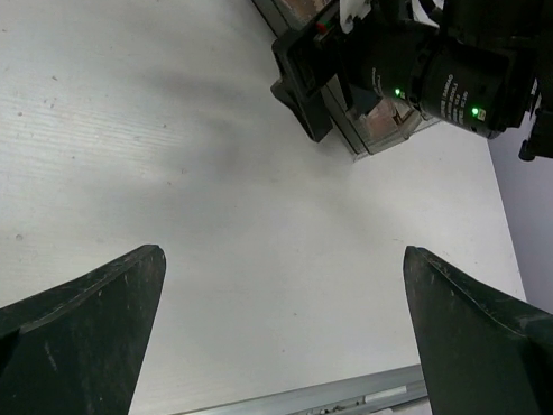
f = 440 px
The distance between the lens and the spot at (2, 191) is 314 mm.
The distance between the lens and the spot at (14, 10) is 352 mm.
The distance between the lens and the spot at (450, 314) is 102 mm.
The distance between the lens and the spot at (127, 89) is 394 mm.
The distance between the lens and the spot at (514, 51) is 236 mm.
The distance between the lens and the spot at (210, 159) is 428 mm.
